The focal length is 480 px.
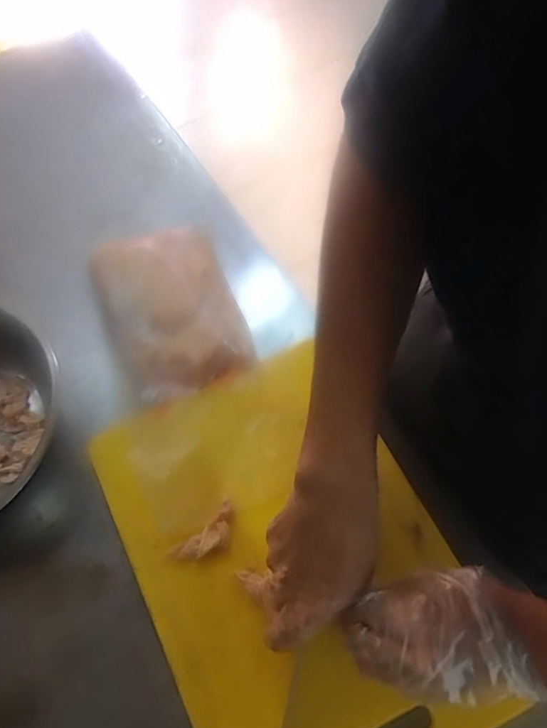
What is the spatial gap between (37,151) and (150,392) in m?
0.48

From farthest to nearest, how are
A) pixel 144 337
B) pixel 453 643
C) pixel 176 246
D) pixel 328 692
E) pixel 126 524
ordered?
pixel 176 246
pixel 144 337
pixel 126 524
pixel 328 692
pixel 453 643

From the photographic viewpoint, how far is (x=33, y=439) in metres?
0.44

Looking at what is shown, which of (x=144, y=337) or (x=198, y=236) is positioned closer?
(x=144, y=337)

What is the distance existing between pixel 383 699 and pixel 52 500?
34.0 cm

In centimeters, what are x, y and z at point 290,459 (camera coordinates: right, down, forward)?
(1.5, 8.7, 42.3)

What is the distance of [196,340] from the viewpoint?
44.5 centimetres

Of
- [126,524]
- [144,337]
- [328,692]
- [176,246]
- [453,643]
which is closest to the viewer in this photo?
[453,643]

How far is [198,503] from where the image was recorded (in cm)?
39.4

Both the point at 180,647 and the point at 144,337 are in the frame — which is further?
the point at 144,337

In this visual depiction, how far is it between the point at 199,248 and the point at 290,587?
34.2 cm

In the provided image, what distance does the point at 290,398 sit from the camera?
1.468ft

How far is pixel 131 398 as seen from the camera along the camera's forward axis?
408 millimetres

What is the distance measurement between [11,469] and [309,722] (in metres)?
0.34

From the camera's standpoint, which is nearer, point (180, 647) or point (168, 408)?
point (180, 647)

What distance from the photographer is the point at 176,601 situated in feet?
1.19

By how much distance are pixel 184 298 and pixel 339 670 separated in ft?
1.13

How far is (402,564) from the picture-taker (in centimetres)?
39.3

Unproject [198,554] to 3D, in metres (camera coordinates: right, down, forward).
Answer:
(-0.063, 0.159, 0.380)

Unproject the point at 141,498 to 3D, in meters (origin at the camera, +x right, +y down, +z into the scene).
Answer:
(-0.112, 0.114, 0.387)

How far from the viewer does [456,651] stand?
0.934 feet

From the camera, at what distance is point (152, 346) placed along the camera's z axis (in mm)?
432
